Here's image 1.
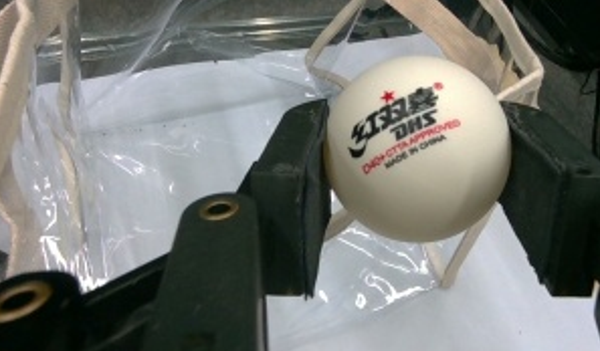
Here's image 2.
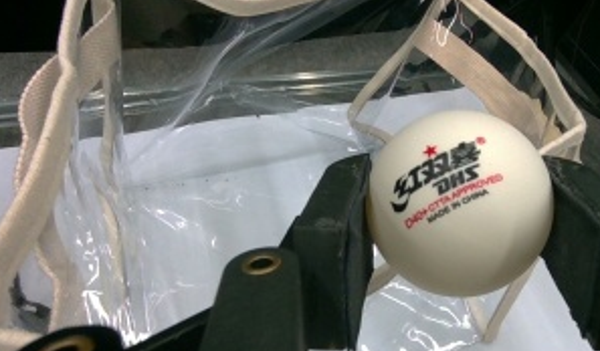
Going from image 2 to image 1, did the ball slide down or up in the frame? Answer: up
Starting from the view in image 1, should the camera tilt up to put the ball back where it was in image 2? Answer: yes
